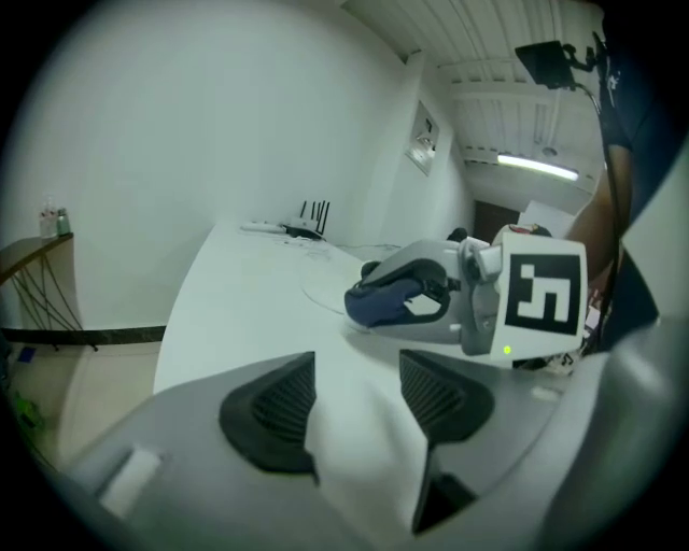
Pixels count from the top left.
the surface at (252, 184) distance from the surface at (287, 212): 283 mm
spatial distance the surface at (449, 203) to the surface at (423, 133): 1547 mm
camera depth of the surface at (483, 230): 3374 mm
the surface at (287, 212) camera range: 992 mm
